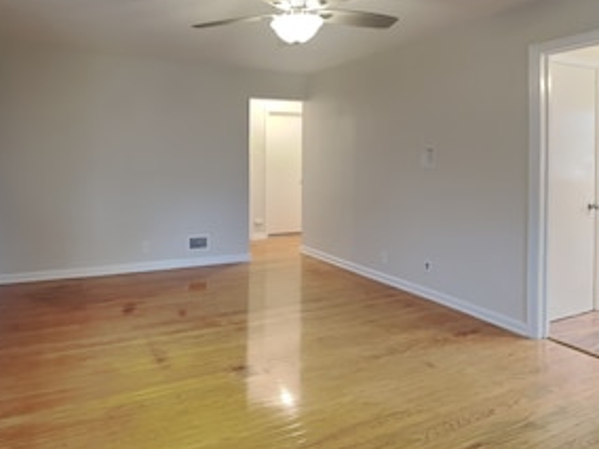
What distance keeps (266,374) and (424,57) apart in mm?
3085

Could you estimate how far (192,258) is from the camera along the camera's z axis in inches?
225

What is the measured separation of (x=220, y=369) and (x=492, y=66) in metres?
2.99

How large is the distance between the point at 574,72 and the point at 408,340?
2.36m

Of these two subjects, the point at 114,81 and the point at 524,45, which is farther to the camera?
the point at 114,81

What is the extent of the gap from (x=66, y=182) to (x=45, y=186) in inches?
8.4

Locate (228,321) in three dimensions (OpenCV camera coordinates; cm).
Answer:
(-60, 74, 392)

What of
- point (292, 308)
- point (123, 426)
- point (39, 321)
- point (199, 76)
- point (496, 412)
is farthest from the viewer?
point (199, 76)

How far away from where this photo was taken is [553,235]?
13.4 feet

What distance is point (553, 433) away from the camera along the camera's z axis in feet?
8.61

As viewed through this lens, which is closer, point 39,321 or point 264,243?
point 39,321

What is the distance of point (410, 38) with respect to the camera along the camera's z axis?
4549 millimetres

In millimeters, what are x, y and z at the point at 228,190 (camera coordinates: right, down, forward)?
(-895, -422, 5817)

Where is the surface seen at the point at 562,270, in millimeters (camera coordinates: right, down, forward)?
(1953, 322, 4258)

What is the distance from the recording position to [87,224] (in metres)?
5.00

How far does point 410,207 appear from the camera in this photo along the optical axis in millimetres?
4870

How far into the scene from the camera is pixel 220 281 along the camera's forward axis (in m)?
5.11

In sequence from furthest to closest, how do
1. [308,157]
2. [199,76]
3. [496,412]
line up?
1. [308,157]
2. [199,76]
3. [496,412]

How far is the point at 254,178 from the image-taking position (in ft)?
25.3

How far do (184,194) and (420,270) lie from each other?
2.61 m

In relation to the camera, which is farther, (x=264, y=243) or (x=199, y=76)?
(x=264, y=243)

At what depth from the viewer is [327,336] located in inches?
147

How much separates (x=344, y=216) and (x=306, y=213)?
823 millimetres
